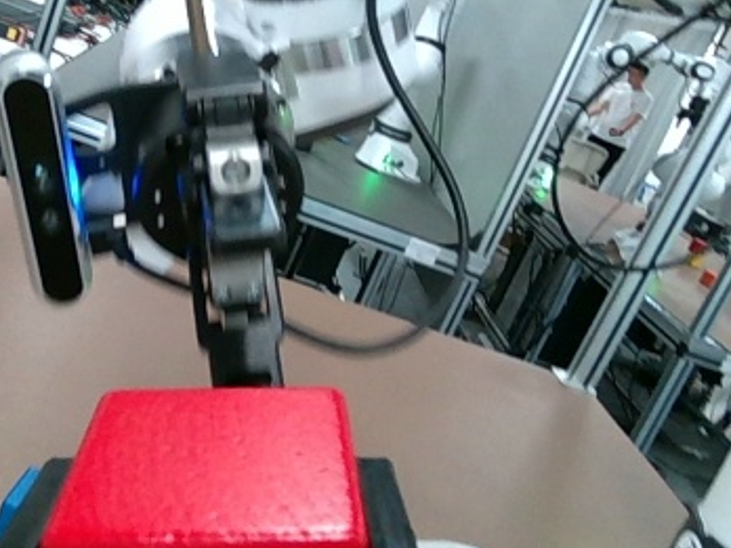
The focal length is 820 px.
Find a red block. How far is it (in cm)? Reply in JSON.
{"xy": [211, 532], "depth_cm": 12.3}
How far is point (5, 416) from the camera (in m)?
0.744
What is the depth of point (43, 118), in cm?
31.7
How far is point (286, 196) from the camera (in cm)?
35.2
